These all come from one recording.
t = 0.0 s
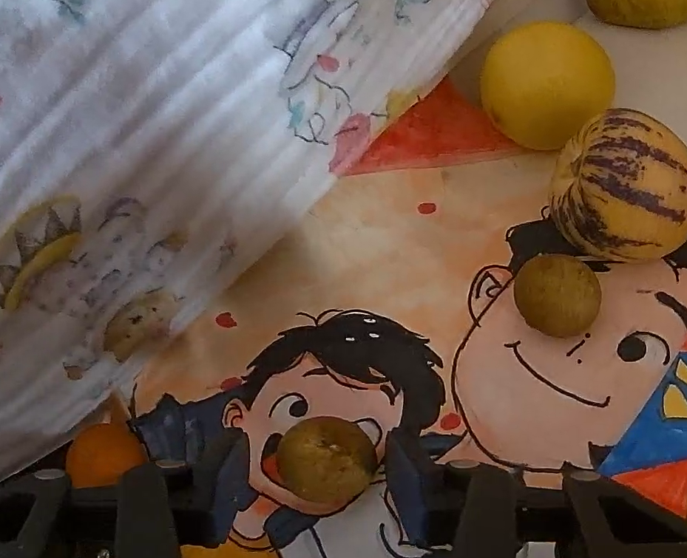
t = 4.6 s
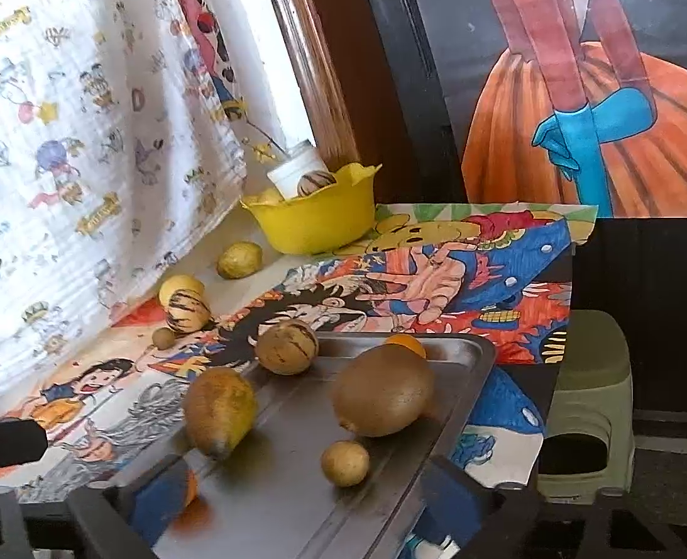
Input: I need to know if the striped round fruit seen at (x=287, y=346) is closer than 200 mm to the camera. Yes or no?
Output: no
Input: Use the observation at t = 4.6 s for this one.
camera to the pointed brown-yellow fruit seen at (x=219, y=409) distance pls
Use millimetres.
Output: 284 mm
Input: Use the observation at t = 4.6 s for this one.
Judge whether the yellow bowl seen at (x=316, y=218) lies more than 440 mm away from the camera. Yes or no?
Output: yes
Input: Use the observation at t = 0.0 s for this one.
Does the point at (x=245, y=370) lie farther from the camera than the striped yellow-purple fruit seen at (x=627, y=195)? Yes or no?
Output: yes
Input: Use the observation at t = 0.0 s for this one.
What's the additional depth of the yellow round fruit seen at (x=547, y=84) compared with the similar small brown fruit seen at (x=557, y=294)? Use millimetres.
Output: 33 mm
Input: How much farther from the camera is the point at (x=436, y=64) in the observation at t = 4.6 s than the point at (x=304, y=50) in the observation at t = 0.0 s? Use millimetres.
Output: 700 mm
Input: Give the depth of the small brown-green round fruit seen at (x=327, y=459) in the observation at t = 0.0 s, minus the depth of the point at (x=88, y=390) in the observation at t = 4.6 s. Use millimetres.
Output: -300 mm
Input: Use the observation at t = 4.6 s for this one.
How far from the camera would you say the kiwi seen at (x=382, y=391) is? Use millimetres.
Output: 264 mm
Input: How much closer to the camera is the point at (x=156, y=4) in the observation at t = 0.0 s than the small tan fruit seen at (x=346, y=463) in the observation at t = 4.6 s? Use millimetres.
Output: 113 mm
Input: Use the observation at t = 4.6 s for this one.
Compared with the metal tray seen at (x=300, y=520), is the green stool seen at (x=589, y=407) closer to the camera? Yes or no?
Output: no
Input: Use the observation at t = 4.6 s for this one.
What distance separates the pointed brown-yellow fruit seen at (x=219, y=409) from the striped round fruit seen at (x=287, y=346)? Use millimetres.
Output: 93 mm
